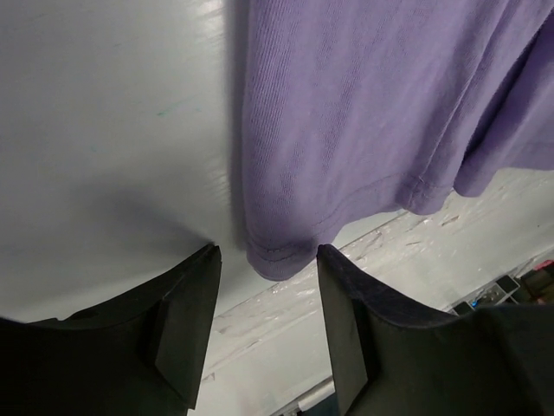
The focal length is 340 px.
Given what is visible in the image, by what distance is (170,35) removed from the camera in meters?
0.079

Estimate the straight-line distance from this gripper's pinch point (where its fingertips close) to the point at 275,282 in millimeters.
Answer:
58

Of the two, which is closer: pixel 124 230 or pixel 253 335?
pixel 124 230

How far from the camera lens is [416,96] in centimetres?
13.2

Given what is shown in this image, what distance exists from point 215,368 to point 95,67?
0.236m

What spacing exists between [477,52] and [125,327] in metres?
0.138

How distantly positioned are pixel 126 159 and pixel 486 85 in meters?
0.135

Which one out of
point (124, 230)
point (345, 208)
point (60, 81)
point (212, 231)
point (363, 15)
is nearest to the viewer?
point (60, 81)

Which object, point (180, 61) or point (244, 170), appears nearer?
point (180, 61)

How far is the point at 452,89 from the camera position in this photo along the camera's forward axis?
0.435 ft

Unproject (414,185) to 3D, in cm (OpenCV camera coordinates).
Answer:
(7.0, -1.4, 17.6)

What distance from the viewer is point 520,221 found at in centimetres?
37.5

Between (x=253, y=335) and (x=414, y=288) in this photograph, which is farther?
(x=414, y=288)

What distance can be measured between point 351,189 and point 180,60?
98 mm

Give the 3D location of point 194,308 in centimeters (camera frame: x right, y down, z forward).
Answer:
(-2.7, 3.0, 10.6)

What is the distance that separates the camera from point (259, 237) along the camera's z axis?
14.0 centimetres

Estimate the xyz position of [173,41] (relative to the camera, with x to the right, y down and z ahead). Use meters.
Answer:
(-0.025, -0.041, 0.080)

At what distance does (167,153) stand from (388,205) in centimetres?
12.6

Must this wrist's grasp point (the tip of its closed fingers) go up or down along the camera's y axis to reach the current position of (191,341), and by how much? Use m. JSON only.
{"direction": "down", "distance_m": 0.023}

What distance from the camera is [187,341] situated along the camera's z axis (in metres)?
0.099

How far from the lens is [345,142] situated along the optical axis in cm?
12.9

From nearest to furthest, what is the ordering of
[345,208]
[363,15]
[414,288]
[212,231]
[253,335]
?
1. [363,15]
2. [212,231]
3. [345,208]
4. [253,335]
5. [414,288]

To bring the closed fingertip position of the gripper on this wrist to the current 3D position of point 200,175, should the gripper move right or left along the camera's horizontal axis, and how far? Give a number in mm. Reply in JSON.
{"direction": "left", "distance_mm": 21}

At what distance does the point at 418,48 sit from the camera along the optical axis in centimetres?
11.3

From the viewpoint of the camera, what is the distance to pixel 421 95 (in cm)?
13.3

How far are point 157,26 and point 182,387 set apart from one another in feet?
0.303

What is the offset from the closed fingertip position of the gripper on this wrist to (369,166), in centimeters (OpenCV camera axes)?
(4.7, -3.7, 0.4)
